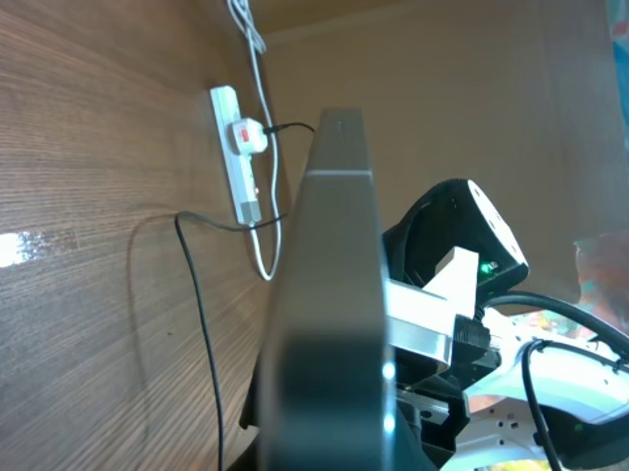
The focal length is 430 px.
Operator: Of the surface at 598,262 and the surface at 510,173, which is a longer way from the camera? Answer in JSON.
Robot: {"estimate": "surface at 598,262"}
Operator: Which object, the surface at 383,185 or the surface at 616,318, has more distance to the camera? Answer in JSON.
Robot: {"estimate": "surface at 616,318"}
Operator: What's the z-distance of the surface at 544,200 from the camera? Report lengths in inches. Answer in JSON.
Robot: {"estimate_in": 38.1}
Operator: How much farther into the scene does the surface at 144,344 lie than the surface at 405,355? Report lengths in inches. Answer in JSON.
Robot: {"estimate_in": 8.7}
